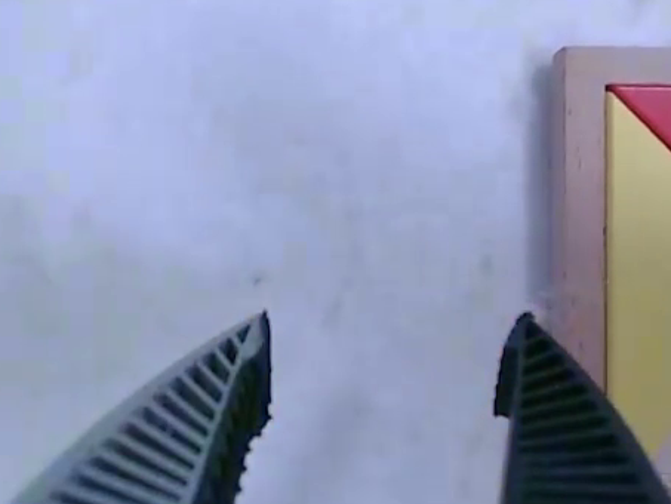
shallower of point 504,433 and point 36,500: point 36,500
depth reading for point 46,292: 6.1 in
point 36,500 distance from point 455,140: 4.5 in
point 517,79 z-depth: 6.4 in
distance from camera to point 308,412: 6.3 in
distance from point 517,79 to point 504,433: 3.3 in
